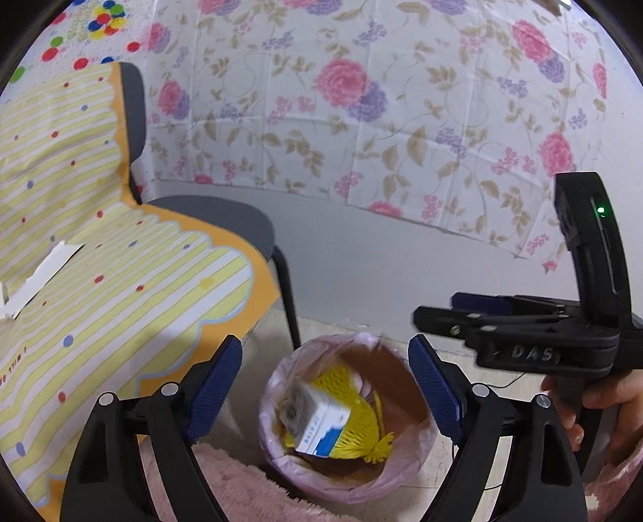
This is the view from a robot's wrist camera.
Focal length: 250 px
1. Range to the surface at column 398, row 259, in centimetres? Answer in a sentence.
Measured from the camera, the surface at column 398, row 259 is 50.0 cm away.
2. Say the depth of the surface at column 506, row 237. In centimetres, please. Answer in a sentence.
From where the picture was taken, the surface at column 506, row 237 is about 44.5 cm away.
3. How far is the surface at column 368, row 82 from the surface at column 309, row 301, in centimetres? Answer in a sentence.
The segment joining the surface at column 368, row 82 and the surface at column 309, row 301 has a length of 54.3 cm.
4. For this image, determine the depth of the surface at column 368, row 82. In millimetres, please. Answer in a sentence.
The z-distance from the camera to the surface at column 368, row 82 is 365 mm.
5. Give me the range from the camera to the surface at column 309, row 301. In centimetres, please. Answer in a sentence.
The range from the camera to the surface at column 309, row 301 is 65.8 cm.
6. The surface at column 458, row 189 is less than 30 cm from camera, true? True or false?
False
